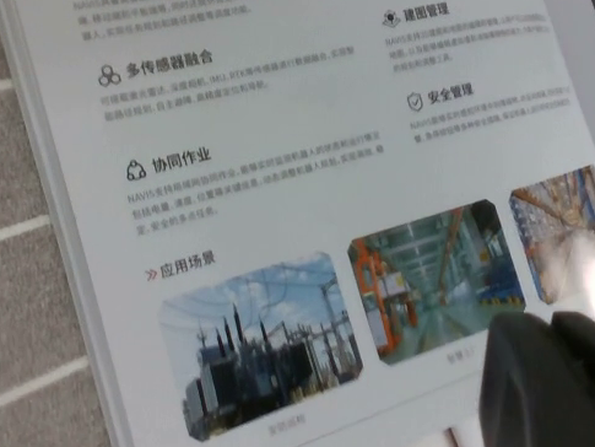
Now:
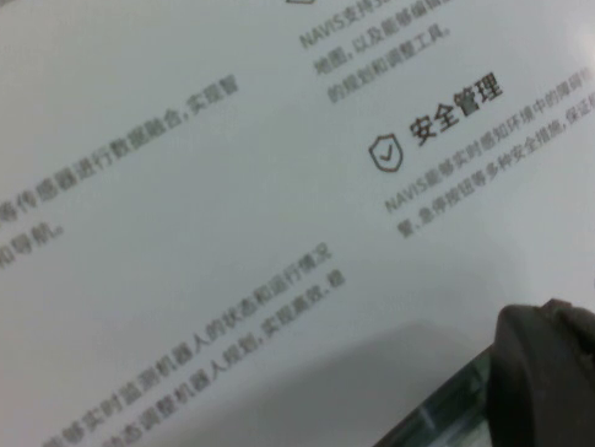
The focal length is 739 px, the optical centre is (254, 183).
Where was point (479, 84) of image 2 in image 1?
[463, 85]
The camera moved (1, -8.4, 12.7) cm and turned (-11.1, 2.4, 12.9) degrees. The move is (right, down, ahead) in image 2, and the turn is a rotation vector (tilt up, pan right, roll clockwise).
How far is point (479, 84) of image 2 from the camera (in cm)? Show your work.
Match in image 1: (463, 85)
Lens distortion: small
Corrected for the turn = (463, 85) rotated by (11.1, -2.4, -12.9) degrees = (395, -107)
Disparity in y = -107 − 84 = -191 px
Pixels from centre = -107 − 183 = -290 px
Depth = (focal length × move down − pixels from centre × move ahead) / disparity = (739 × (-8.4) − (-290) × 12.7) / (-191) = (-6207.6 − (-3683)) / (-191) = -2524.6 / (-191) = 13.2 cm
